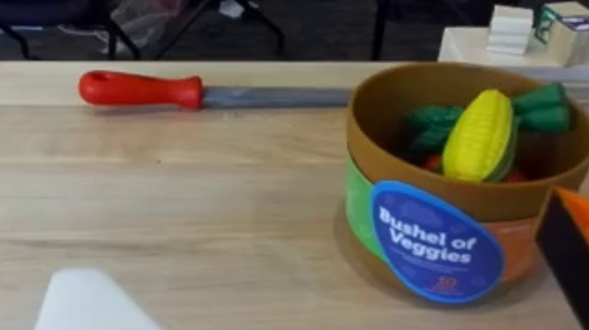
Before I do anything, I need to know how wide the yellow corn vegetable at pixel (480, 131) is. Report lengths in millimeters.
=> Something like 31 millimeters.
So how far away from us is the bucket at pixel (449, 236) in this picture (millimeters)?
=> I'd say 356 millimeters.
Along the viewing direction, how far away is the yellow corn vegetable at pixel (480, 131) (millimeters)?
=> 364 millimeters.
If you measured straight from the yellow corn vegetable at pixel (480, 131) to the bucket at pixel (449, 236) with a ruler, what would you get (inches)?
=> 2.4 inches or so.
